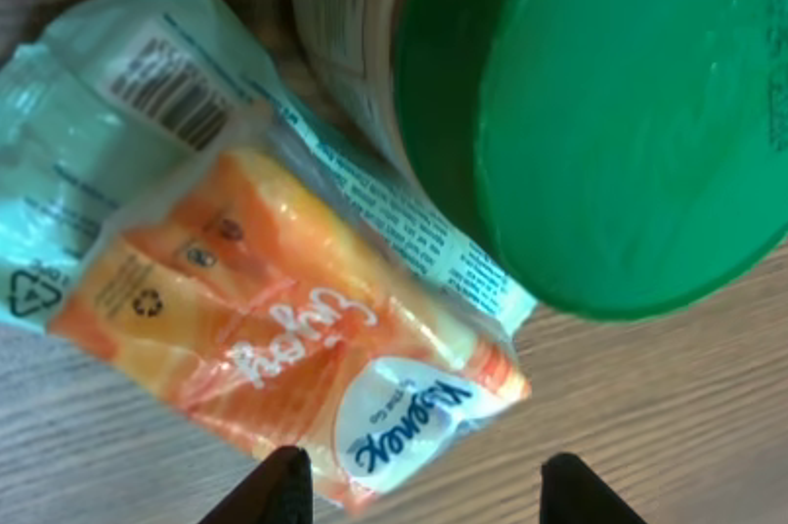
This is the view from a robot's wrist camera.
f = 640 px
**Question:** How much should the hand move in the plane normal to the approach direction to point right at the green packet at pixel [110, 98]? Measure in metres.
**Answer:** Move 0.056m to the left and 0.049m up.

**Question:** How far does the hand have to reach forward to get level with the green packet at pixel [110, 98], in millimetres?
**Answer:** About 39mm, forward only.

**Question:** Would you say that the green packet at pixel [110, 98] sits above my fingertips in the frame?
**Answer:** Yes.

